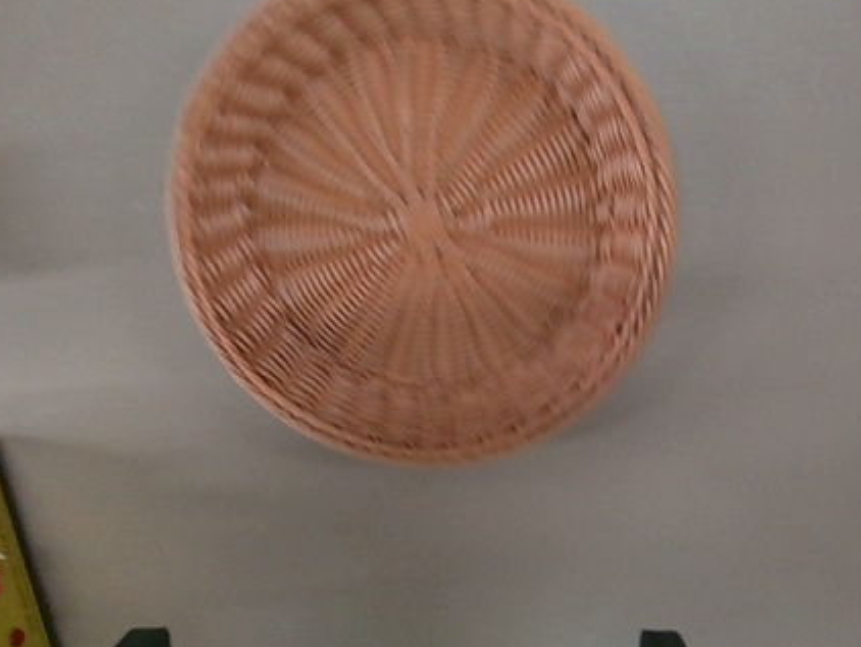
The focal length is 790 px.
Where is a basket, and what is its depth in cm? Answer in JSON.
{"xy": [421, 174], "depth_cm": 48.8}
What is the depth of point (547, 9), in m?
0.414
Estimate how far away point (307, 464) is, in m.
0.564
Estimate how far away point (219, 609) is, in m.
0.603
